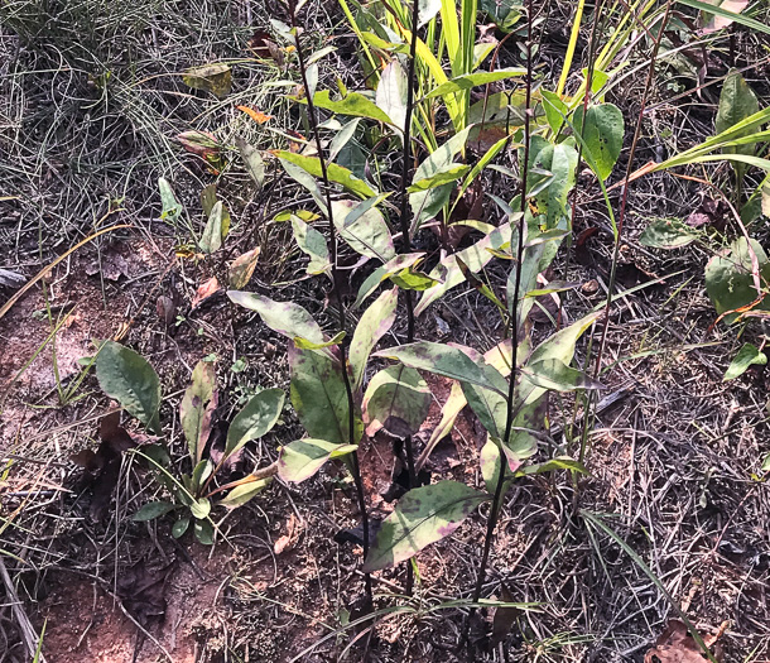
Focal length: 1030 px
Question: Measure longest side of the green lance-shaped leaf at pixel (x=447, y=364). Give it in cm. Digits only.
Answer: 8.9

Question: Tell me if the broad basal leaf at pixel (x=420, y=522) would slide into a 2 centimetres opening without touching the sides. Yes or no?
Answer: No

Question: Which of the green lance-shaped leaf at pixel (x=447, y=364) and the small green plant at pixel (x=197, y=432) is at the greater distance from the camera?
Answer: small green plant

